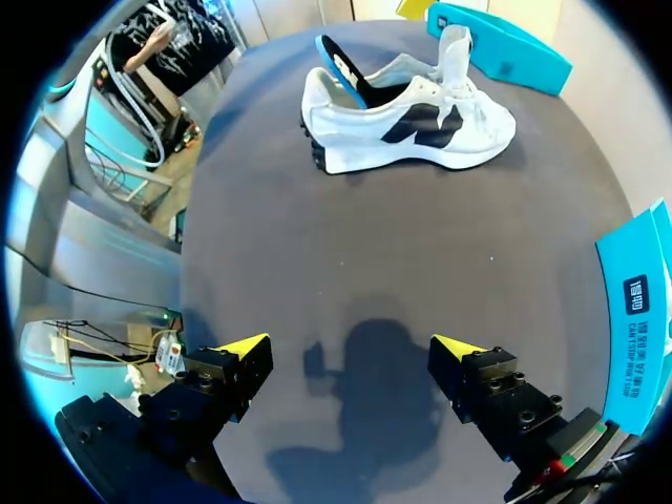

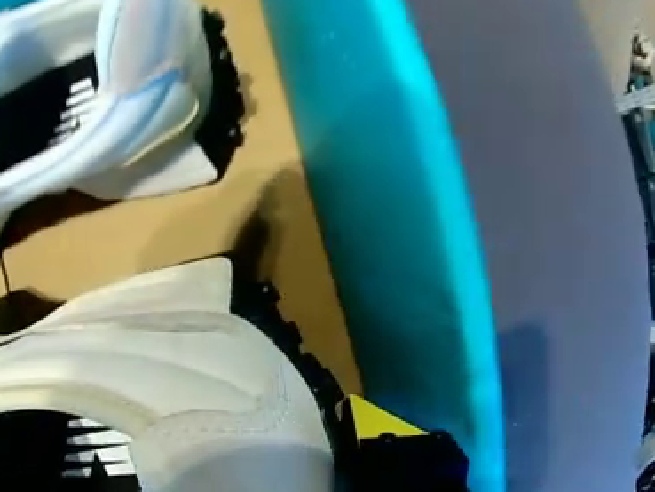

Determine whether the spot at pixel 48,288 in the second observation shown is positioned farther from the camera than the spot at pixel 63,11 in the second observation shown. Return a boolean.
true
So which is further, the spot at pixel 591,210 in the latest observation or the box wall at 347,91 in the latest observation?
The spot at pixel 591,210 in the latest observation is further.
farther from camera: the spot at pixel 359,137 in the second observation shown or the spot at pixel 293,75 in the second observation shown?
That would be the spot at pixel 293,75 in the second observation shown.
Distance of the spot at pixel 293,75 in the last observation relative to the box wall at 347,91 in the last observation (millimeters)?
I get 76 millimeters.
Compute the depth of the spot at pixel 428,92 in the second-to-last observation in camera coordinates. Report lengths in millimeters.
161 millimeters, roughly.
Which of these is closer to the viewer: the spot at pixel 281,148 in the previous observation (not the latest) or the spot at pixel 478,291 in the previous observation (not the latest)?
The spot at pixel 478,291 in the previous observation (not the latest), it seems.
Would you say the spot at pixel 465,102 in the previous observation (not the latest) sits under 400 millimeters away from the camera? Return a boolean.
true
